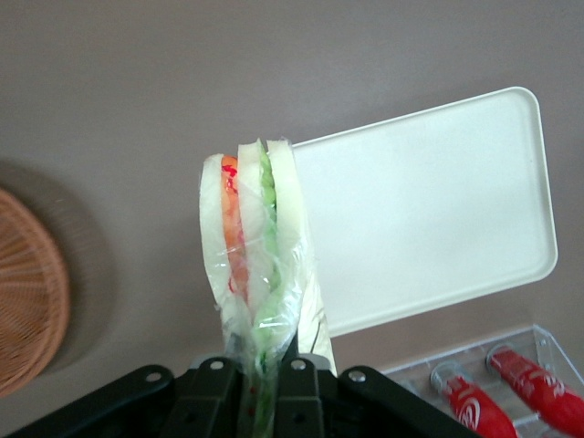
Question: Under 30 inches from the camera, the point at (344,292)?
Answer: Yes

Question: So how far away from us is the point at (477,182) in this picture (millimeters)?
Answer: 473 millimeters

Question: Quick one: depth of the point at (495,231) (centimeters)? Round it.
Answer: 49 centimeters

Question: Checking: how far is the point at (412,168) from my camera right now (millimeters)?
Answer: 465 millimeters

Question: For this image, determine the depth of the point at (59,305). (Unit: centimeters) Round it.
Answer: 41 centimeters

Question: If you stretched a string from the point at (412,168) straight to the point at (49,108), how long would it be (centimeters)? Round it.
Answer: 46 centimeters

